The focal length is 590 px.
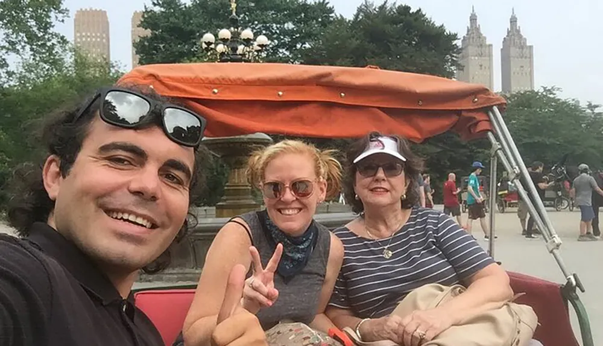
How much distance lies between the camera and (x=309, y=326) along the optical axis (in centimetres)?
267

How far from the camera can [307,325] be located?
2.72m

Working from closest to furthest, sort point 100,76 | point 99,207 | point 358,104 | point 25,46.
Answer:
point 99,207, point 358,104, point 25,46, point 100,76

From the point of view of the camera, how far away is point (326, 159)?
2.91 m

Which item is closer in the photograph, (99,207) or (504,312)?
(99,207)

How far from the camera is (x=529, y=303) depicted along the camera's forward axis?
3260mm

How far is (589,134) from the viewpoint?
135 ft

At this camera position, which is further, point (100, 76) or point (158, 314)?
point (100, 76)

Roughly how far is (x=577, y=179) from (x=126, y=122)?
13685 millimetres

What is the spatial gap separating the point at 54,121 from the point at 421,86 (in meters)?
2.13

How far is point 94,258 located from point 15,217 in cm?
51

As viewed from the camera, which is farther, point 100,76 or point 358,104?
point 100,76

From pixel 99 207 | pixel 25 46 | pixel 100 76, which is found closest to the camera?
pixel 99 207

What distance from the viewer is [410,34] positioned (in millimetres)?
35531

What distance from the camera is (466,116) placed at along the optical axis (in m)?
3.50

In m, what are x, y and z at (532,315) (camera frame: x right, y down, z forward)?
(1.08, 0.67, 2.76)

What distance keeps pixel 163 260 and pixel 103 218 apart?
2.40ft

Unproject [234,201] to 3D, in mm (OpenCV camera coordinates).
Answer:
(-1204, 518, 10555)

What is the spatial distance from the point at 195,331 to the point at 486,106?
2.17 m

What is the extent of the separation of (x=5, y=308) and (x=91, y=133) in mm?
644

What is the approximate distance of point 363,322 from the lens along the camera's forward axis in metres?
2.78

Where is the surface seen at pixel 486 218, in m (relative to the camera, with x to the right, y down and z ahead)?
(6.75, 1.65, 21.45)

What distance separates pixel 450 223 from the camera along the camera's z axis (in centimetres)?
303
